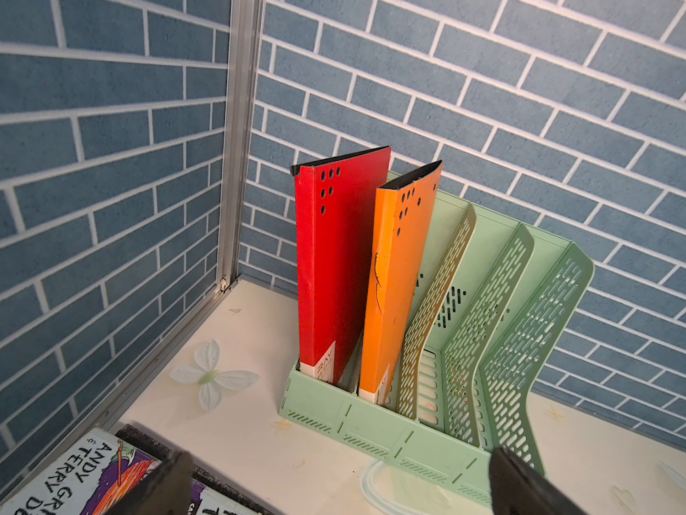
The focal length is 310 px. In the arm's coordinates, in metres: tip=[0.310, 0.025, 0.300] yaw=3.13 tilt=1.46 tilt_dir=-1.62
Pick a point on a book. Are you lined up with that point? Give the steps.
Book: pixel (67, 486)
Going straight down, the gripper lands: below the picture
Gap right in the picture ≈ -0.175 m
Gap up in the picture ≈ 0.082 m
Picture right, in the arm's axes = (cos(yaw), sin(yaw)) = (cos(3.13), sin(3.13)) = (-1.000, 0.012)
Picture up, in the arm's axes = (-sin(yaw), cos(yaw)) = (-0.012, -1.000)
Move = gap right × picture right + gap up × picture up = -0.175 × (-1.000, 0.012) + 0.082 × (-0.012, -1.000) = (0.174, -0.084) m
Goal = tip + move = (0.310, 0.025) + (0.174, -0.084) = (0.484, -0.059) m
Distance to move = √(0.174² + (-0.084)²) = 0.193 m
Lined up (within 0.02 m)? 0.193 ≥ 0.02, so no
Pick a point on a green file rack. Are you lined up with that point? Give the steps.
Green file rack: pixel (410, 438)
Going straight down, the gripper lands: below the picture
Gap right in the picture ≈ 0.160 m
Gap up in the picture ≈ 0.162 m
Picture right, in the arm's axes = (cos(yaw), sin(yaw)) = (cos(3.13), sin(3.13)) = (-1.000, 0.012)
Picture up, in the arm's axes = (-sin(yaw), cos(yaw)) = (-0.012, -1.000)
Move = gap right × picture right + gap up × picture up = 0.160 × (-1.000, 0.012) + 0.162 × (-0.012, -1.000) = (-0.162, -0.160) m
Goal = tip + move = (0.310, 0.025) + (-0.162, -0.160) = (0.148, -0.135) m
Distance to move = √((-0.162)² + (-0.160)²) = 0.228 m
Lined up (within 0.02 m)? 0.228 ≥ 0.02, so no
